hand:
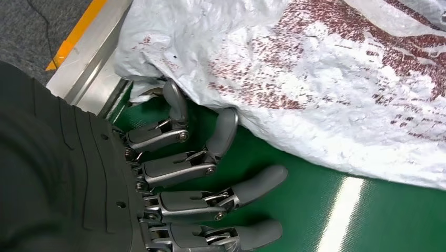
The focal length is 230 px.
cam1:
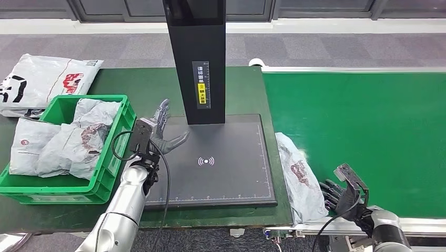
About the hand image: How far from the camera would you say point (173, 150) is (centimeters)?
About 19.2 cm from the camera.
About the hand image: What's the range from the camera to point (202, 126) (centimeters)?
I'd say 19.2 cm.
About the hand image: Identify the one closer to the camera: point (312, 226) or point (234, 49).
Point (234, 49).
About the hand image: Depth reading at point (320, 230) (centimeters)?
17.2 cm from the camera.
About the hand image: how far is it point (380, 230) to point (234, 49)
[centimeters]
They're about 16.9 cm apart.
